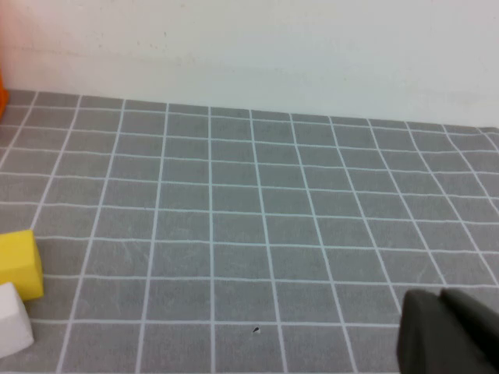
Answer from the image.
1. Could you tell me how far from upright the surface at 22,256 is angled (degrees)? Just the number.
88
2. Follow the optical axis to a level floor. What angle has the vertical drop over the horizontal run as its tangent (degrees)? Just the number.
39
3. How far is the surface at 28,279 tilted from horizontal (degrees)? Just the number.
86
